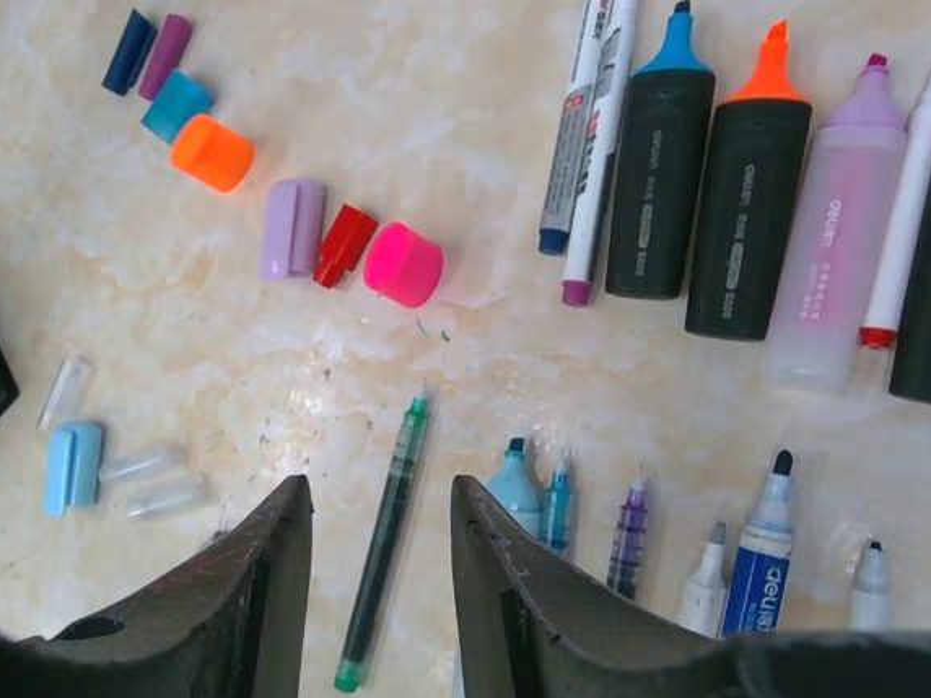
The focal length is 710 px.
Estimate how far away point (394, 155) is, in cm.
28.9
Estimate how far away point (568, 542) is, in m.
0.24
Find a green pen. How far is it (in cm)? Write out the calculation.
Position in the image: (393, 511)
Edge pixels: (346, 692), (423, 390)
Size in pixels = √((423 − 346)² + (692 − 390)²) = 312 px
Actual size ≈ 11.9 cm
Distance = focal length × actual size ÷ size in pixels = 710 × 11.9 ÷ 312 = 27.1 cm
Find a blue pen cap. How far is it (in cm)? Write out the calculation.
Position in the image: (183, 101)
Edge pixels: (159, 135), (196, 82)
Size in pixels = √((196 − 159)² + (135 − 82)²) = 65 px
Actual size ≈ 3.1 cm
Distance = focal length × actual size ÷ size in pixels = 710 × 3.1 ÷ 65 = 33.9 cm
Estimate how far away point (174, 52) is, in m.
0.34
